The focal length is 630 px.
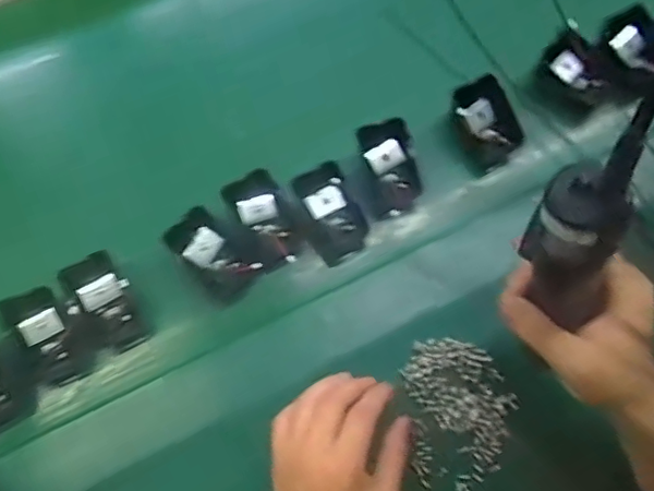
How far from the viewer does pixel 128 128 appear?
845mm

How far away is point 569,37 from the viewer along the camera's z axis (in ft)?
1.704

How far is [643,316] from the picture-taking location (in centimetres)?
38.1

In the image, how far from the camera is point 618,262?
0.356 metres

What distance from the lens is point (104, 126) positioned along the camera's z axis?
0.830 m

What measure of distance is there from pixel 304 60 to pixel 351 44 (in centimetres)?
7.9

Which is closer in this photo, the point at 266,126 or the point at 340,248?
the point at 340,248

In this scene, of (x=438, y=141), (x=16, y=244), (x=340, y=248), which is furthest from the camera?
(x=16, y=244)

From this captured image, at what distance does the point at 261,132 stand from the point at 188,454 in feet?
1.747

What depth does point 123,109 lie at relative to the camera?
825 mm

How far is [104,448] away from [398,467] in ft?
0.833

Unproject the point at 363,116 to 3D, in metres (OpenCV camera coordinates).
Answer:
(0.048, -0.170, 0.828)

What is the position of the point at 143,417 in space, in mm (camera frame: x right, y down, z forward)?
(-154, 144, 528)

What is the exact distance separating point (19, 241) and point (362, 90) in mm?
496

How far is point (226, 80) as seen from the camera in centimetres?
90.4

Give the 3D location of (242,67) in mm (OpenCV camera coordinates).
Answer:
(-121, -255, 898)

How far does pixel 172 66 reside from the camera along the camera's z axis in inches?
31.60

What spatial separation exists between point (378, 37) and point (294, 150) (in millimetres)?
221

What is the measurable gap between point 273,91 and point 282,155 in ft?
0.319

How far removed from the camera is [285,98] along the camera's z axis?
899 millimetres

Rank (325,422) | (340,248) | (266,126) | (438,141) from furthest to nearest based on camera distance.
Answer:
(266,126) → (438,141) → (340,248) → (325,422)

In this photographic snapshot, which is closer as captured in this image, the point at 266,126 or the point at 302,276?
the point at 302,276

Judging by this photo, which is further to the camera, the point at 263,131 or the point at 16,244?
the point at 263,131
